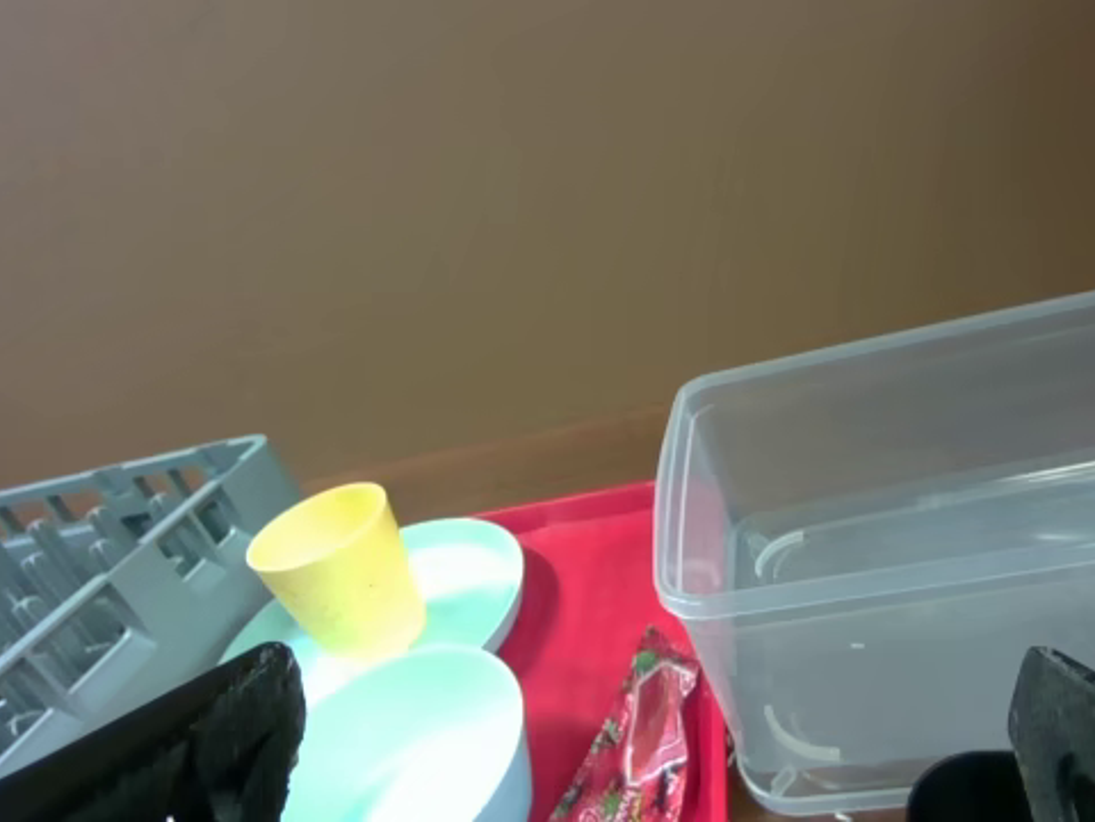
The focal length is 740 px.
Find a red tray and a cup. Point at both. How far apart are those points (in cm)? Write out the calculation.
Red tray: at (589, 601), depth: about 41.6 cm
Cup: at (327, 555), depth: about 36.2 cm
Offset in the image plane: about 12.9 cm
Depth offset = 41.6 - 36.2 = 5.4 cm
Distance = sqrt(offset in the image plane^2 + depth offset^2) = sqrt(12.9^2 + 5.4^2) = 14.0 cm
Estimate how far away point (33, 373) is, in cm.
67.4
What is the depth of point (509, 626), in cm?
40.6
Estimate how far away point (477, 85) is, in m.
0.54
